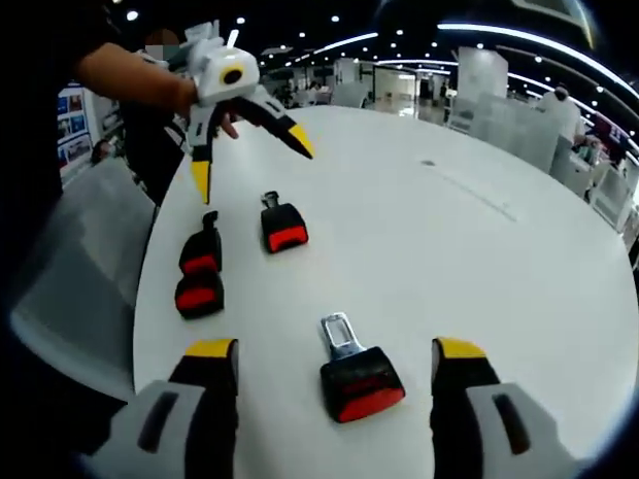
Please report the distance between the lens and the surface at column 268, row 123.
243 millimeters.
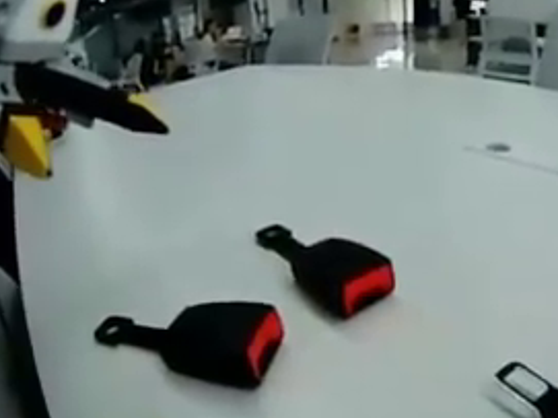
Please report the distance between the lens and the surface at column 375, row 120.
758 millimeters.
